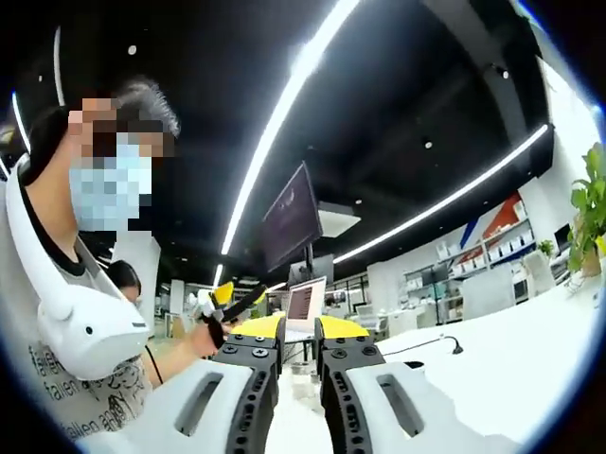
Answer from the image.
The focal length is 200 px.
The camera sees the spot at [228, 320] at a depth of 0.36 meters.
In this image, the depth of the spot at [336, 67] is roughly 1.54 meters.
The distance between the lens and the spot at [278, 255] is 1.06 meters.
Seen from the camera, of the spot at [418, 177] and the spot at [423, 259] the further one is the spot at [423, 259].
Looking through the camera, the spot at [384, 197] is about 3.53 meters away.
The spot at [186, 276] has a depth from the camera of 5.39 meters.
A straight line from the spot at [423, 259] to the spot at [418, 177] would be 2.93 meters long.
